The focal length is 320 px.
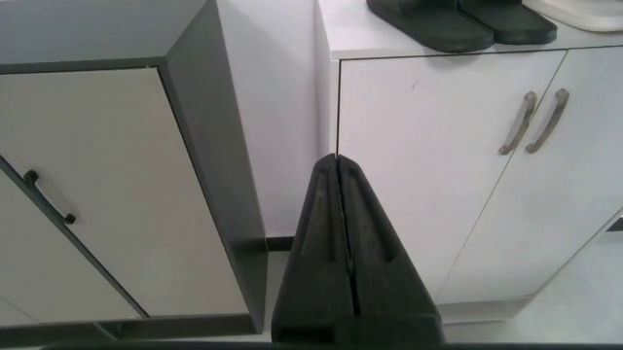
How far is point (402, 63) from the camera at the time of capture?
31.6 cm

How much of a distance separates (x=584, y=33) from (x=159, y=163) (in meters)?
0.485

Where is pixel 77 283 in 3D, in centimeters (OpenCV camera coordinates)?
(-43.0, 19.6, 59.0)

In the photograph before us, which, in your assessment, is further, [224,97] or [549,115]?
[224,97]

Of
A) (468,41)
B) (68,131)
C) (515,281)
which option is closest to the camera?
(468,41)

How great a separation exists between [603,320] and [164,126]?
1.103m

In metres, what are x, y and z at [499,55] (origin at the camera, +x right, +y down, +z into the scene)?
(0.192, -0.123, 0.316)

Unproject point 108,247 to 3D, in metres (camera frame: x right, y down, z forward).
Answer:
(-0.323, 0.112, 0.514)

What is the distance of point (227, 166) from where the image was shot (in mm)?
534

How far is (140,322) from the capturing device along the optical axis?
31.55 inches

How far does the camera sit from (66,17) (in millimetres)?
421

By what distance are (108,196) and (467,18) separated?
0.484 meters

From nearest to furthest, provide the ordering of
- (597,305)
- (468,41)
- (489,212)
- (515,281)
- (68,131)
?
(468,41) < (68,131) < (489,212) < (515,281) < (597,305)

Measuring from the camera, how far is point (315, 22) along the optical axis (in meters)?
0.505

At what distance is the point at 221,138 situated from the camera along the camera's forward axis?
0.498 m

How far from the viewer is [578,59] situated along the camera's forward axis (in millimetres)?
326

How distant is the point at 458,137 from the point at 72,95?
0.431 meters

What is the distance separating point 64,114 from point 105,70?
80 mm

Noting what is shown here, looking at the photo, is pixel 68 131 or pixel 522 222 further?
pixel 522 222

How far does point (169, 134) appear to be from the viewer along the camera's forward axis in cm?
36.3

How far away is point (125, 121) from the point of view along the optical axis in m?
0.349

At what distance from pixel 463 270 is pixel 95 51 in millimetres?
665

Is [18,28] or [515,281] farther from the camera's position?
[515,281]
